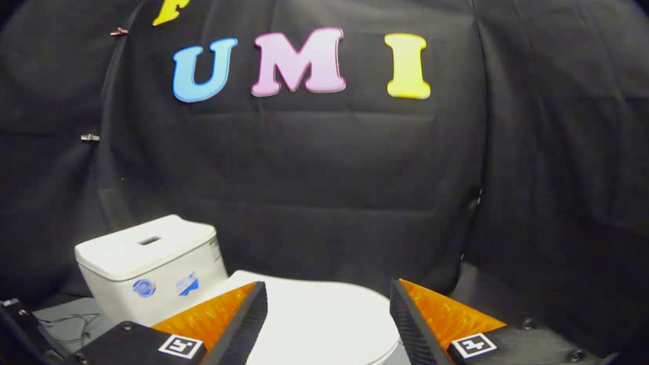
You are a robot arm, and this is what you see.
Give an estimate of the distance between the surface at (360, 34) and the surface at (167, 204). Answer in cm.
The distance is about 120.9 cm.

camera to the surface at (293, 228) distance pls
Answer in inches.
39.9 in.

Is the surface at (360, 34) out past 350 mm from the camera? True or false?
True.

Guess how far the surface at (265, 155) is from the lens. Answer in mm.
960 mm from the camera.

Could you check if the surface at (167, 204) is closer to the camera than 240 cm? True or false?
True.

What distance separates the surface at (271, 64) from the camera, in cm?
Looks like 88.0 cm.

